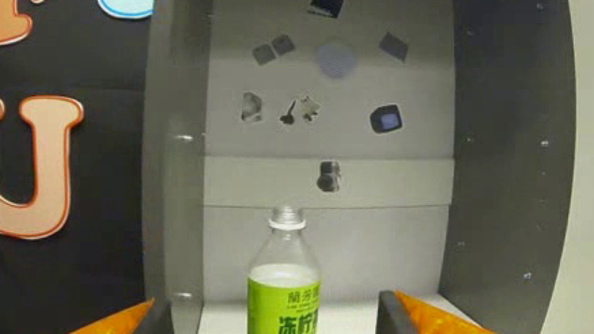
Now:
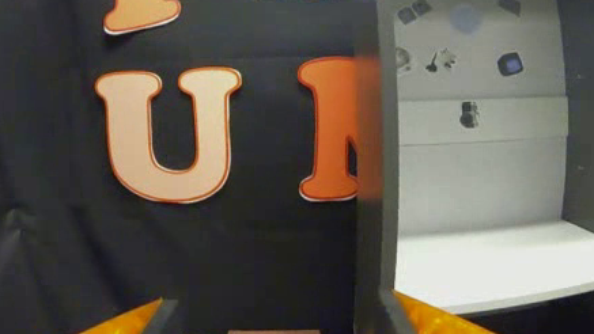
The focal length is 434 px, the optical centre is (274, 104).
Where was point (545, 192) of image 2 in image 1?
[418, 265]
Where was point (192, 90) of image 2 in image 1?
[32, 119]
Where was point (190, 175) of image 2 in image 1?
[31, 210]
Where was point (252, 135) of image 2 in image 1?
[91, 173]
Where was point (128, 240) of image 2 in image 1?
out of view
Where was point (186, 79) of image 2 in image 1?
[28, 106]
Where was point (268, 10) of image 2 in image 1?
[121, 34]
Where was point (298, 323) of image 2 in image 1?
out of view
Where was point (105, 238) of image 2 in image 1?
out of view
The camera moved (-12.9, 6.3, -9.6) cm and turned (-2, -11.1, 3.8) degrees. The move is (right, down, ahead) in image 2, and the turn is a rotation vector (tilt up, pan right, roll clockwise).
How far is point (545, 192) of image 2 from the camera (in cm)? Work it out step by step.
In image 1: (418, 265)
Lens distortion: too large to triangulate
Estimated depth ~ 63.4 cm
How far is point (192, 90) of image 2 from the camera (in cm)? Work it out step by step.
In image 1: (32, 119)
Lens distortion: too large to triangulate
Estimated depth ~ 88.8 cm
